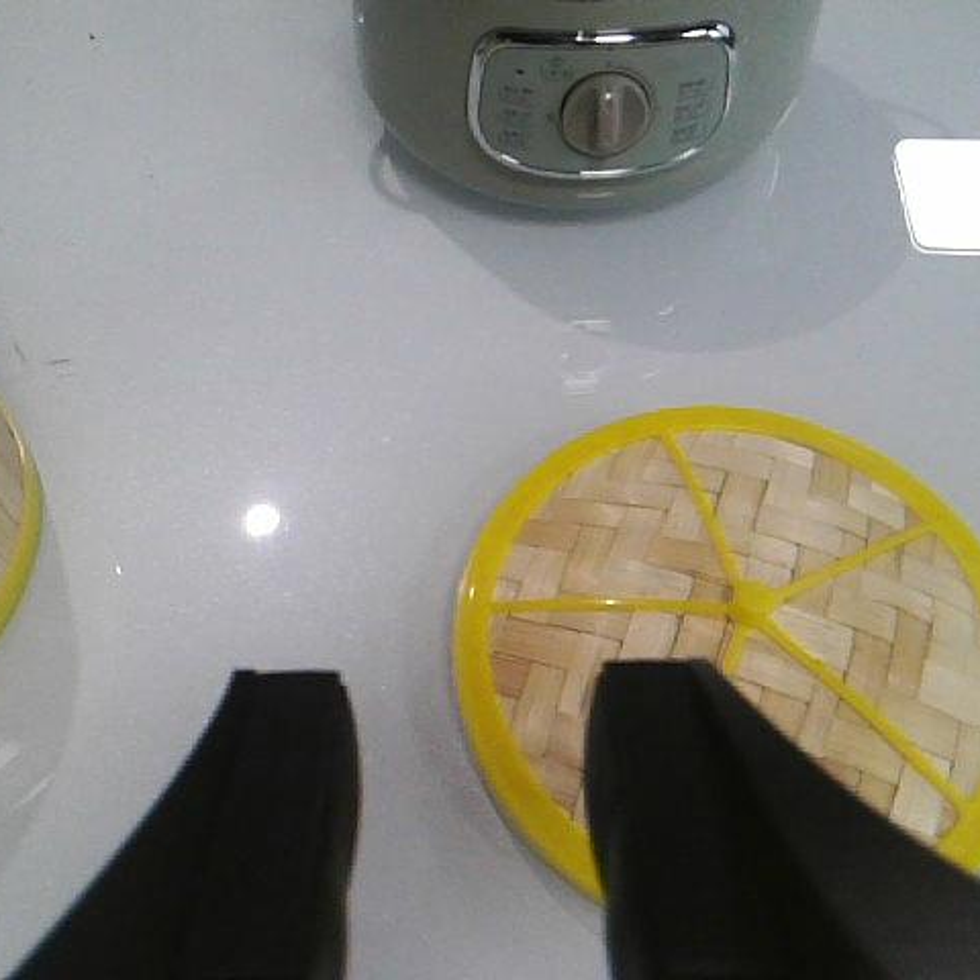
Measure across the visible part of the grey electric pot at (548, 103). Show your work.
Actual size: about 21.4 cm
Opposite edges: (376, 104), (791, 104)
Size in the image = 791 - 376 = 415 px
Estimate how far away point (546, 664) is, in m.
0.39
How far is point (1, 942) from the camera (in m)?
0.36
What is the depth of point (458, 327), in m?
0.51
